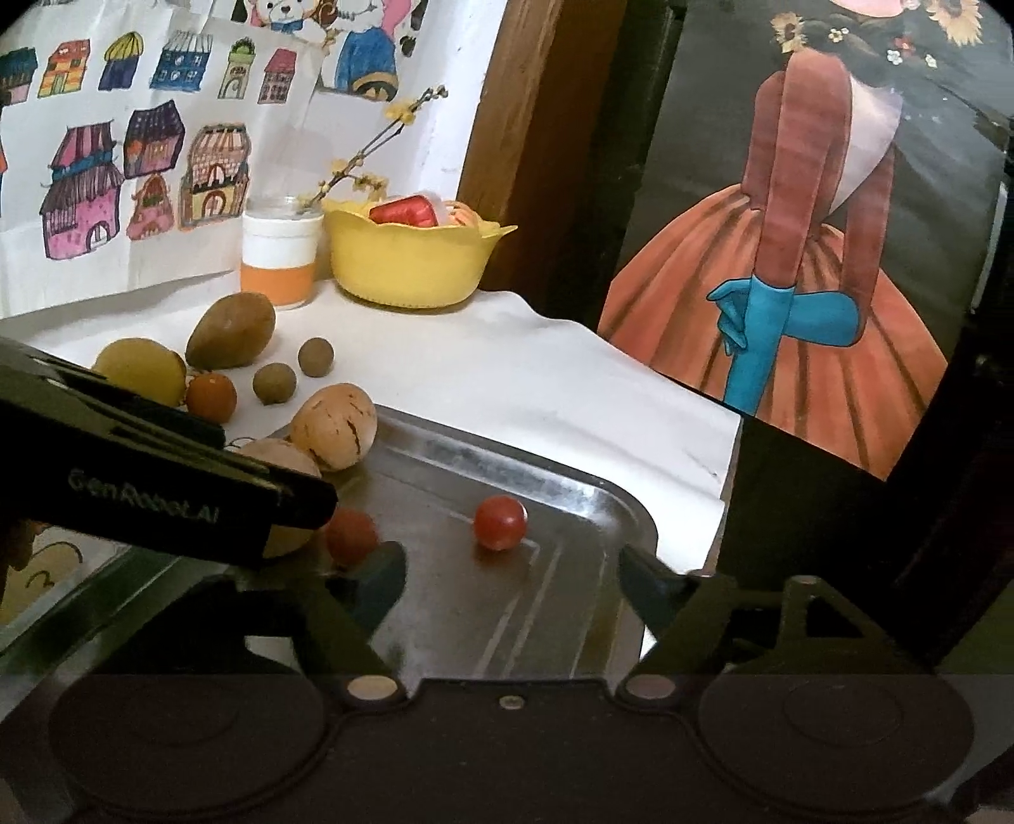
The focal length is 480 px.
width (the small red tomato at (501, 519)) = 0.024 m
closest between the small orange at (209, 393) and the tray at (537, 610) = the tray
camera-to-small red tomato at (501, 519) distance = 0.206 m
